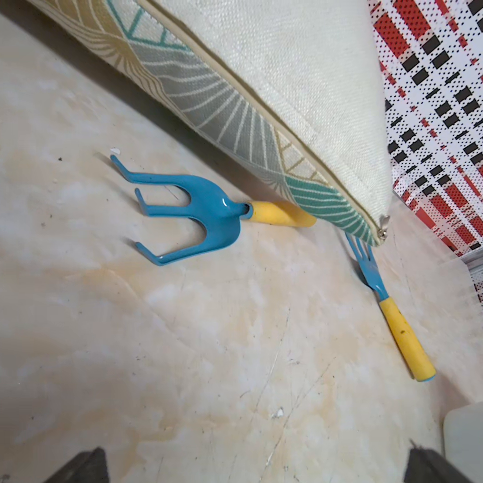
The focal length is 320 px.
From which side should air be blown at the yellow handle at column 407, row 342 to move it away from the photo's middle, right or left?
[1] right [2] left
2
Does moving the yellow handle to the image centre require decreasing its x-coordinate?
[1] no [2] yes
2
